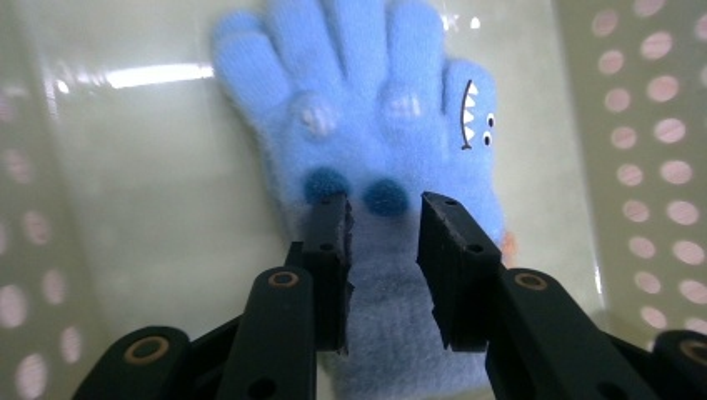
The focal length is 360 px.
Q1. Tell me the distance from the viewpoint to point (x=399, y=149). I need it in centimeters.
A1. Looks like 11.1 cm.

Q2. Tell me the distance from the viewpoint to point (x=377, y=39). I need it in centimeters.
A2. Looks like 11.9 cm.

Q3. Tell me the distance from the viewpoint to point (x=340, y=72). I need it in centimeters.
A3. Looks like 11.5 cm.

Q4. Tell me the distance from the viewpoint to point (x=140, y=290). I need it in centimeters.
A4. Looks like 11.7 cm.

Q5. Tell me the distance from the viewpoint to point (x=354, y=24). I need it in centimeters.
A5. Looks like 11.7 cm.

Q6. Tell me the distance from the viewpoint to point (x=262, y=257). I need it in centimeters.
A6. Looks like 12.8 cm.

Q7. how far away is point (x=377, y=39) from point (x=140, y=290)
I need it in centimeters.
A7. Approximately 11.3 cm.

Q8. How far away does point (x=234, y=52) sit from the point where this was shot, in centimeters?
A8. 11.0 cm, roughly.

